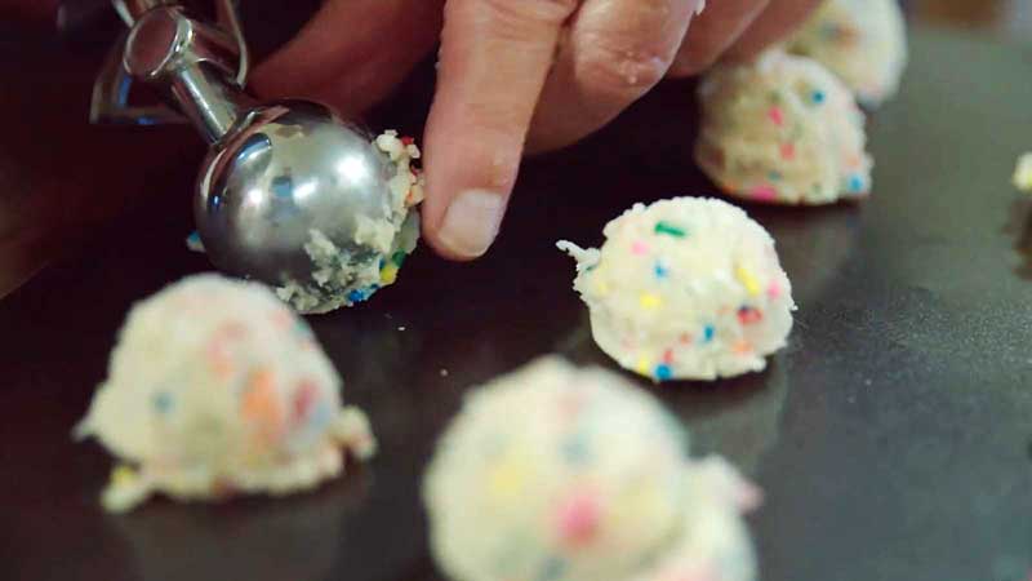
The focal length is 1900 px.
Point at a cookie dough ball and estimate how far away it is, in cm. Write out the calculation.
Pixel: (221, 399)
Opposite edges: (97, 391), (363, 415)
Size in the image = √((363 − 97)² + (415 − 391)²) = 267 px
True size ≈ 4.0 cm
Depth = focal length × true size ÷ size in the image = 1900 × 4.0 ÷ 267 = 28.5 cm
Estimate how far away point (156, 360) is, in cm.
28.1
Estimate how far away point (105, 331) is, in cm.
33.3
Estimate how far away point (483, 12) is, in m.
0.325
